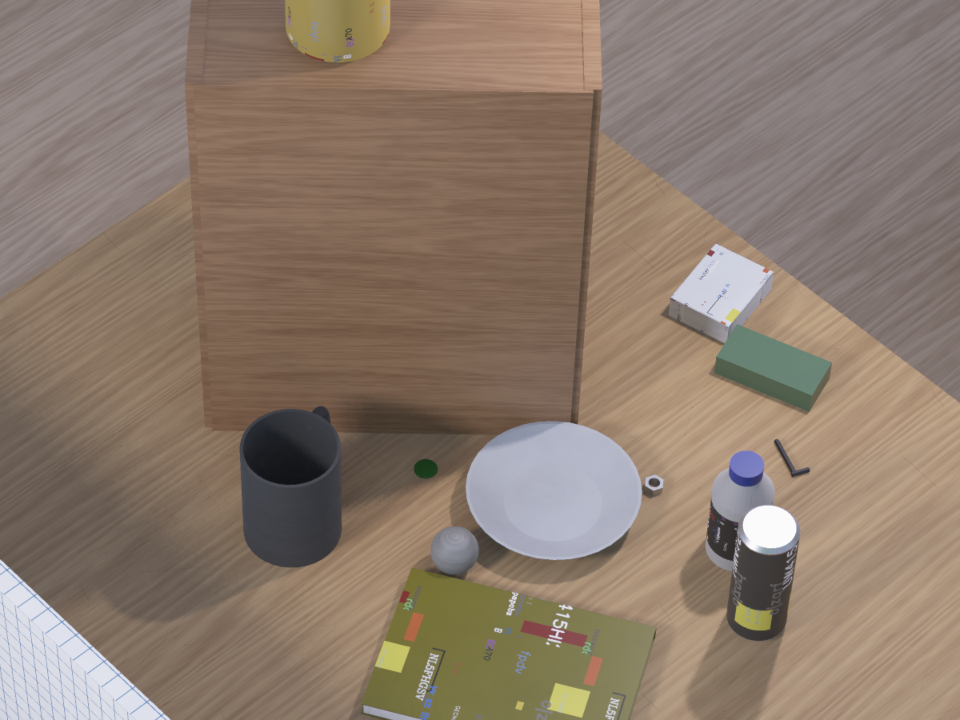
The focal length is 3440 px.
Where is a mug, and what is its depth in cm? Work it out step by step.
Location: (291, 486)
Edges: (288, 409), (295, 566)
Span in the image = √((295 - 288)² + (566 - 409)²) = 157 px
Actual span ≈ 14.1 cm
Distance = focal length · actual span / span in the image = 3440 · 14.1 / 157 = 308.9 cm
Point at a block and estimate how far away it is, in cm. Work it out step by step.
Location: (773, 367)
Edges: (722, 347), (823, 388)
Span in the image = √((823 - 722)² + (388 - 347)²) = 109 px
Actual span ≈ 10.2 cm
Distance = focal length · actual span / span in the image = 3440 · 10.2 / 109 = 321.9 cm
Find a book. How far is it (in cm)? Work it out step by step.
Location: (503, 657)
Edges: (385, 640), (635, 701)
Span in the image = √((635 - 385)² + (701 - 640)²) = 257 px
Actual span ≈ 22.3 cm
Distance = focal length · actual span / span in the image = 3440 · 22.3 / 257 = 298.5 cm
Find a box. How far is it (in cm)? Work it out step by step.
Location: (720, 293)
Edges: (693, 271), (748, 316)
Span in the image = √((748 - 693)² + (316 - 271)²) = 71 px
Actual span ≈ 6.9 cm
Distance = focal length · actual span / span in the image = 3440 · 6.9 / 71 = 334.3 cm
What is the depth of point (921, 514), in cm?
310.3
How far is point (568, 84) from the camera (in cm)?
281.8
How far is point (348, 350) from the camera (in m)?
3.061
